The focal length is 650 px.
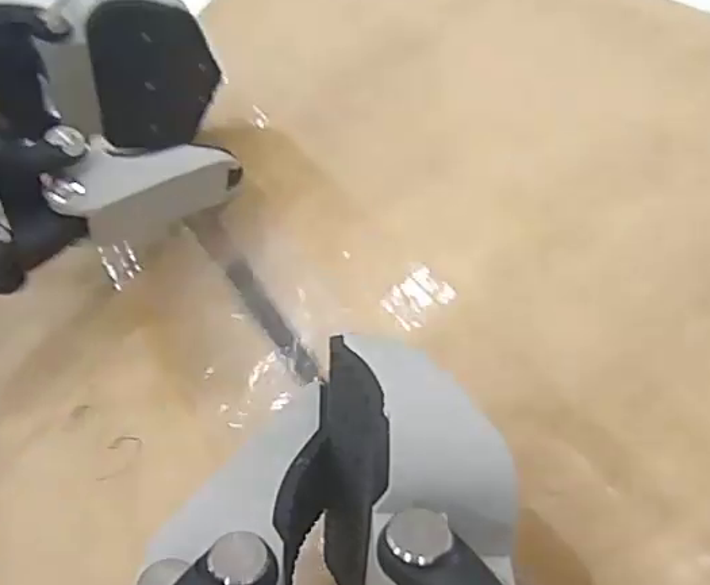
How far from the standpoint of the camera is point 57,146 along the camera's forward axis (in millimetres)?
176

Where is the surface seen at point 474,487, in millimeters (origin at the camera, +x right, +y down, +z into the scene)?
(15, 27, 86)

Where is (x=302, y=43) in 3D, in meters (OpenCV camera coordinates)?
(-0.019, -0.079, 0.219)

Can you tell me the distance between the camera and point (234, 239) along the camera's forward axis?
18.5cm

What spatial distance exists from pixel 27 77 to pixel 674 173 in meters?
0.18

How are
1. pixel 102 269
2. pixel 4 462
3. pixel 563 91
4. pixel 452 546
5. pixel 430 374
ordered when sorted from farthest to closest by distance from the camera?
pixel 102 269 > pixel 4 462 > pixel 563 91 > pixel 430 374 > pixel 452 546

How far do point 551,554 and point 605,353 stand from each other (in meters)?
0.04

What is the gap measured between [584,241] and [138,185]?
119 millimetres

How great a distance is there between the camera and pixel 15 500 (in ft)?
0.56

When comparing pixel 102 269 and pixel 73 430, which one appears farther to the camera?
pixel 102 269

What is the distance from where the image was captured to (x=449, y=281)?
5.51 inches

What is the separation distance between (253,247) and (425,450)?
104 mm

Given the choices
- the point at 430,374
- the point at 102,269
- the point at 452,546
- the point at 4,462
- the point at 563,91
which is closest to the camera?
the point at 452,546

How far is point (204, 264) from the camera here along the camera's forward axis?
0.19 metres

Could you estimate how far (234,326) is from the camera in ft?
0.55

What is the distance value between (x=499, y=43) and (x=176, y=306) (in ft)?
0.36

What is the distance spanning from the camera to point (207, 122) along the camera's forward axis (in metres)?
0.22

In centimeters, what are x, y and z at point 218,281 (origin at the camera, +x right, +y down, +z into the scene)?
(-3.9, -0.2, 17.9)

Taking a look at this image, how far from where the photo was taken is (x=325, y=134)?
189mm

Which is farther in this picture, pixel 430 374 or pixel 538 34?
pixel 538 34

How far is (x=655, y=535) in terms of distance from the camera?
0.306 feet

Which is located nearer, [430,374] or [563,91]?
[430,374]

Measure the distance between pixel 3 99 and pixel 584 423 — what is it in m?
0.19
